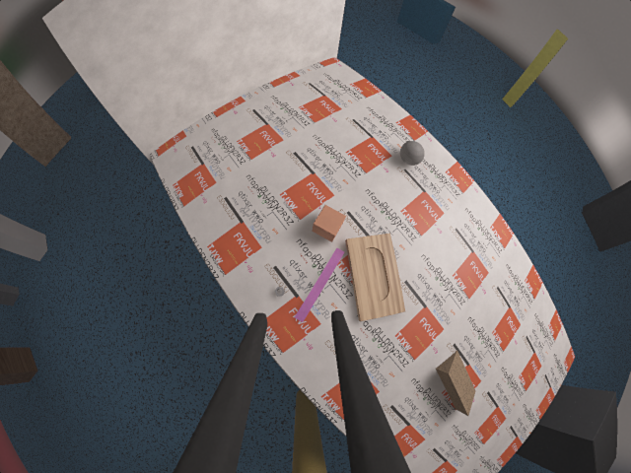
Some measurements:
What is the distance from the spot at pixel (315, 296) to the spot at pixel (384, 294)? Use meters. 0.127
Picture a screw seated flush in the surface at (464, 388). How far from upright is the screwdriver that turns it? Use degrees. 39
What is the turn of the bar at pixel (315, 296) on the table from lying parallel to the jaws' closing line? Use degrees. 56
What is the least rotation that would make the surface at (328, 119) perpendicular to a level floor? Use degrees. 90
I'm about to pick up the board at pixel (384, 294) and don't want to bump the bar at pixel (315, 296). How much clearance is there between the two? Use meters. 0.006
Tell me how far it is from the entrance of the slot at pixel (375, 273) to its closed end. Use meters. 0.007
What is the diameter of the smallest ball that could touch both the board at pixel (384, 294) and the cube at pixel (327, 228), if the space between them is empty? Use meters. 0.020
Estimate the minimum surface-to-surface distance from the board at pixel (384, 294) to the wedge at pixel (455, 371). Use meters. 0.144
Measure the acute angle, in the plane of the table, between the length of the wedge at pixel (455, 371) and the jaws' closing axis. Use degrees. 64
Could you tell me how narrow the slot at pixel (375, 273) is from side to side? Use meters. 0.044
